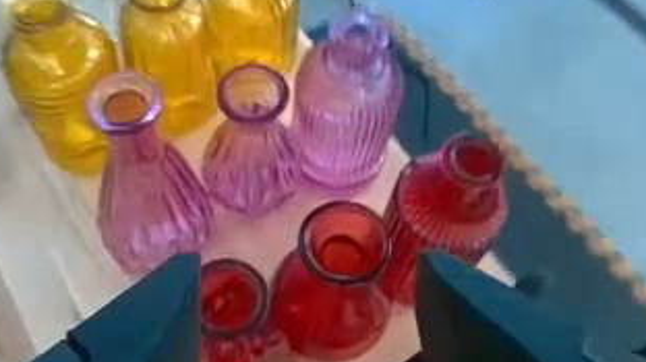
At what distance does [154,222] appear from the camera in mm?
362

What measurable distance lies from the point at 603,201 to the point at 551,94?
0.309m

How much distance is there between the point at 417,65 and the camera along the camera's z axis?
1755 mm

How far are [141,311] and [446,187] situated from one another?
0.836ft

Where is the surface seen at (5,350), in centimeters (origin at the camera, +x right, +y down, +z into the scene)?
(-25.2, 13.5, 51.0)

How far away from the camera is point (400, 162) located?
0.458 m

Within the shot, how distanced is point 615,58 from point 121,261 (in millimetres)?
1728

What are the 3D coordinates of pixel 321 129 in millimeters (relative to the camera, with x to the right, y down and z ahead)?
(-2, -29, 381)

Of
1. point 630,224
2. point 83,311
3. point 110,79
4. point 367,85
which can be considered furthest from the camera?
point 630,224

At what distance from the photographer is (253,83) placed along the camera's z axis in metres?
0.345

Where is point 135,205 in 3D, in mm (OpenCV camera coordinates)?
(-101, 13, 352)

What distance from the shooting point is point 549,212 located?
5.142 ft

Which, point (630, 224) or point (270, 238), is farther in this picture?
point (630, 224)

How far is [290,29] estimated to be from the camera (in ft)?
1.450

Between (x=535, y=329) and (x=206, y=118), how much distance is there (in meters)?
0.394

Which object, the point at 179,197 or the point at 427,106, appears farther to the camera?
the point at 427,106

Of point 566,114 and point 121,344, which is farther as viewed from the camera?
point 566,114

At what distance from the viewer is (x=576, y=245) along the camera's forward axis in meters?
1.531

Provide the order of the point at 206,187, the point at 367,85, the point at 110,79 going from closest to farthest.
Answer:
the point at 110,79 < the point at 367,85 < the point at 206,187

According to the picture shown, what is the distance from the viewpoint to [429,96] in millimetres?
1707

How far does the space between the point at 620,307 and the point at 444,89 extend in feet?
2.078

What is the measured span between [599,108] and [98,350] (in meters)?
1.830

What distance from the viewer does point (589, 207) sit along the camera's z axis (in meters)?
1.602
